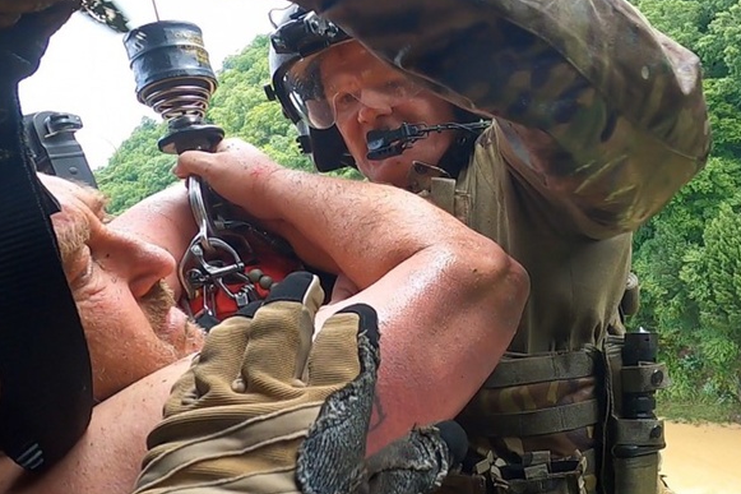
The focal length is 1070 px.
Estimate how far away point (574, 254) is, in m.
0.93
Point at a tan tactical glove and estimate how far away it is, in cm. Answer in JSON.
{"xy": [269, 469], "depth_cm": 58.5}
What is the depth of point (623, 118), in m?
0.76
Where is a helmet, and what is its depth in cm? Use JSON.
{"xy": [301, 89], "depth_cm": 109.9}
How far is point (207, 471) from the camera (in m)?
0.58
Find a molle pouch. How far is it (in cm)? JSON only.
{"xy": [633, 447], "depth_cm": 99.2}
